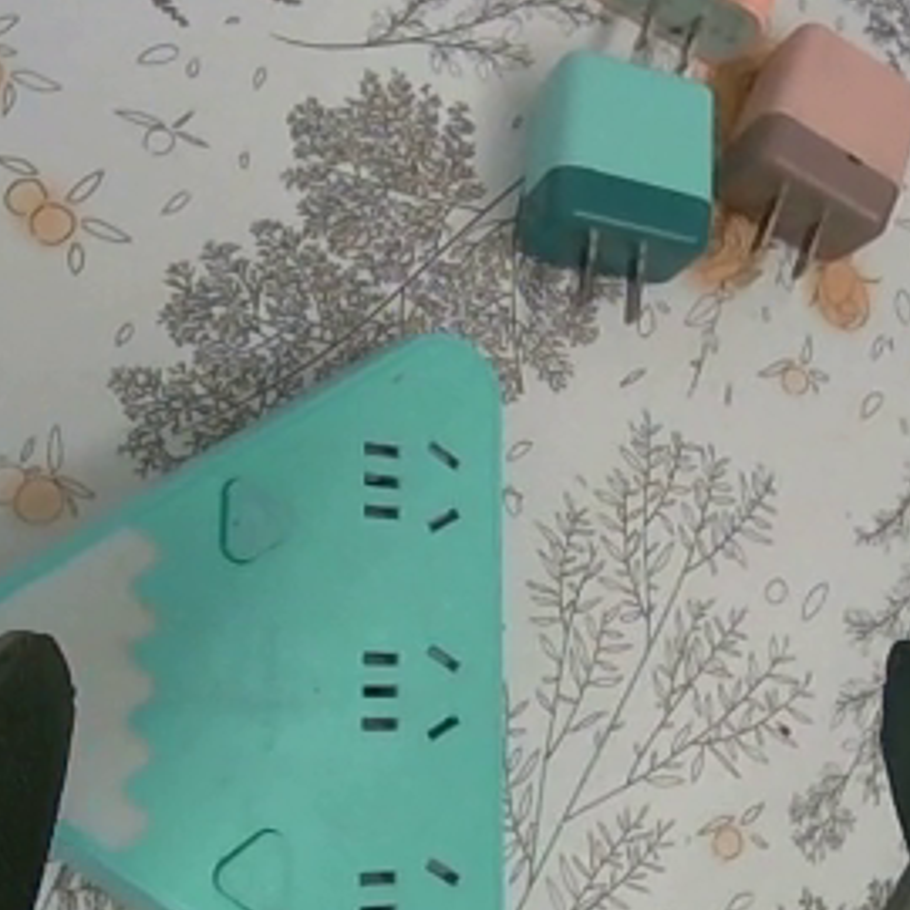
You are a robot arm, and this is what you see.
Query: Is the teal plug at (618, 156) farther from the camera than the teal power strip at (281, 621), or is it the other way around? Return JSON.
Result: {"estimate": "teal plug"}
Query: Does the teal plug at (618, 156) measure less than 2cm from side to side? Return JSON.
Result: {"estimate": false}
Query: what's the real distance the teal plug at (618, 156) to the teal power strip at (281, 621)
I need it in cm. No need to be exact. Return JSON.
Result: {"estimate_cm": 14}
